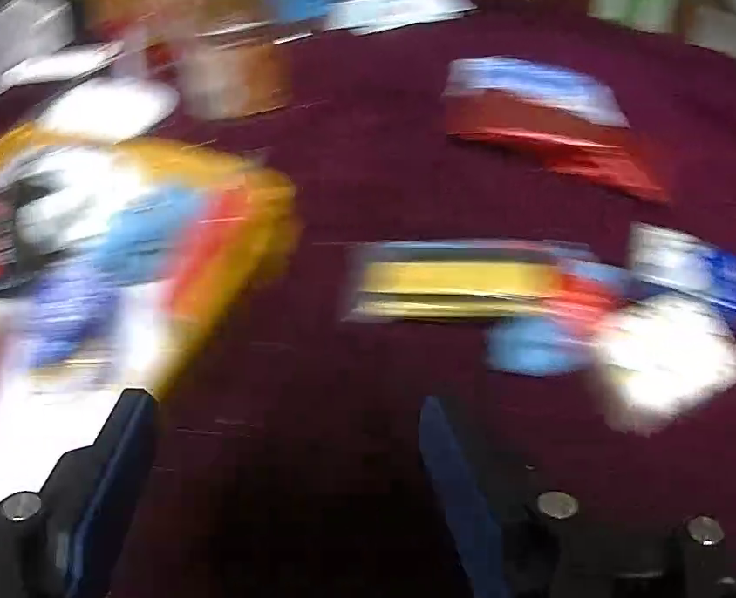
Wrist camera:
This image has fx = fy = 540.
Looking through the camera, the surface at column 567, row 173 is about 36 cm away.
The camera depth at the tray at column 258, row 212 is 25 cm.
The picture puts the surface at column 554, row 84 at a depth of 41 cm.
The camera's distance to the surface at column 398, row 156 comes out to 36 cm.
Going straight from the tray at column 258, row 212 to the surface at column 419, row 280 covers 8 cm.
